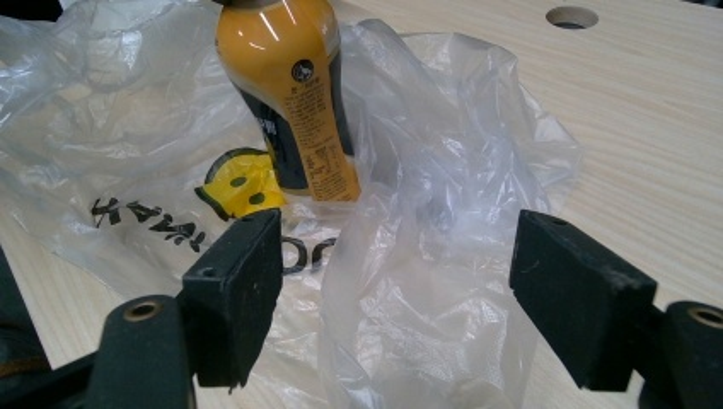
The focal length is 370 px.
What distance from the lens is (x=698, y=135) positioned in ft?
0.868

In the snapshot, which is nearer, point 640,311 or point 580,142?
point 640,311

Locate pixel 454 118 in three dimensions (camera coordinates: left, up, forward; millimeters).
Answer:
(-58, 53, 229)

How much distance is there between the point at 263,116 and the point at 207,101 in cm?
19.7

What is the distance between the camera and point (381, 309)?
183 mm

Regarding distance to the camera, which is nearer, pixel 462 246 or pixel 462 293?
pixel 462 293

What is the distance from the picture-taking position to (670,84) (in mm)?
301

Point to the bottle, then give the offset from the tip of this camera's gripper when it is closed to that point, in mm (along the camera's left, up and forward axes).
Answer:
(290,94), offset (42, 59, 64)

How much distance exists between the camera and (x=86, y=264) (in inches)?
10.06

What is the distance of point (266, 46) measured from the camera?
16.1cm

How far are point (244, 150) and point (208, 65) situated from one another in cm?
13.1

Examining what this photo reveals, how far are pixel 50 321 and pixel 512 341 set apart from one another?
273 mm

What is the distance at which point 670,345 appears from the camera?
0.190 ft

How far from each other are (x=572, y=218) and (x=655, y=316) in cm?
18.9

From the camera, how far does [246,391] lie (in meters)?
0.193

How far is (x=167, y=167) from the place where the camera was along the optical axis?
1.006 ft

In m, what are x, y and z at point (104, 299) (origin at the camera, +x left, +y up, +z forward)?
(0.165, -0.061, 0.238)

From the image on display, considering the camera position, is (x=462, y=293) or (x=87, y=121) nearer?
(x=462, y=293)
